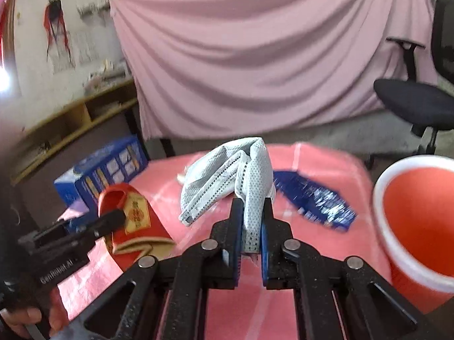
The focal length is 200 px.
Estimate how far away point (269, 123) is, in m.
1.08
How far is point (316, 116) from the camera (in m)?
1.01
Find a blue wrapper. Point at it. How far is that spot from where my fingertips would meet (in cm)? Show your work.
Where the fingertips would meet: pixel (252, 211), depth: about 12.9 cm
Blue wrapper: pixel (317, 202), depth: about 19.8 cm
Forward = object depth - fingertip depth = 19.8 - 12.9 = 6.9 cm
Right of the fingertips: about 6.7 cm
Down from the fingertips: about 1.2 cm
Distance = sqrt(forward^2 + right^2 + down^2) = sqrt(6.9^2 + 6.7^2 + 1.2^2) = 9.7 cm
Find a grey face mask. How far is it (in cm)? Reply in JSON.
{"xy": [230, 179], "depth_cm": 13.5}
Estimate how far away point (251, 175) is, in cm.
11.8
